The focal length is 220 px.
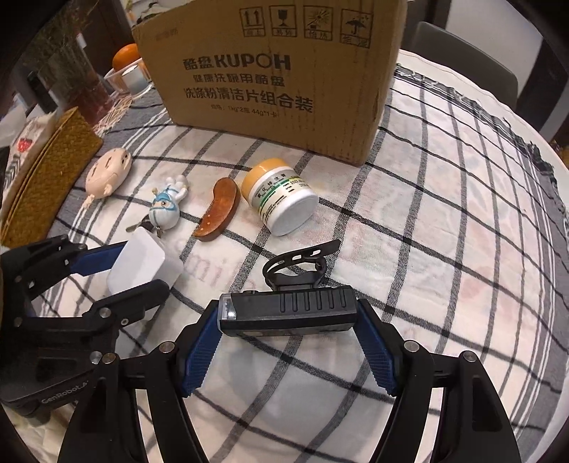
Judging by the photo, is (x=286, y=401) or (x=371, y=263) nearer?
(x=286, y=401)

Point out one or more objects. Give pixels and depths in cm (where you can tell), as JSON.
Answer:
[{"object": "black bike light", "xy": [288, 313], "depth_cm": 10.0}, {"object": "woven mat", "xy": [46, 177]}]

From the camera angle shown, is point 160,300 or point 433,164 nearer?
point 160,300

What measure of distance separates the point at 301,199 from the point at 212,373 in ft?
0.43

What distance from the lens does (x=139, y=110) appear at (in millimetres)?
266

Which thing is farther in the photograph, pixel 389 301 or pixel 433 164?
pixel 433 164

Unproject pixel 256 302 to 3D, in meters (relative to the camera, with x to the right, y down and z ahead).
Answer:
(-0.015, 0.028, 0.104)

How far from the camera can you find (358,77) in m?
0.10

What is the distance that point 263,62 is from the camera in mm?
110

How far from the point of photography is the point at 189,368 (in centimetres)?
6.5

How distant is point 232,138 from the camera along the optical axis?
20.4 centimetres

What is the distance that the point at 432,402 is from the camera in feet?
0.34

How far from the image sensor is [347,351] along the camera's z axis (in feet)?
0.42

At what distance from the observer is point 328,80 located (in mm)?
107

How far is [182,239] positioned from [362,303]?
0.14 metres

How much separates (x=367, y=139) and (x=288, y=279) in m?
0.12

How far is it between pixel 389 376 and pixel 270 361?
8.8 cm

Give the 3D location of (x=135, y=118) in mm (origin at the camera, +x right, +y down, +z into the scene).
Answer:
(-258, -214, 257)
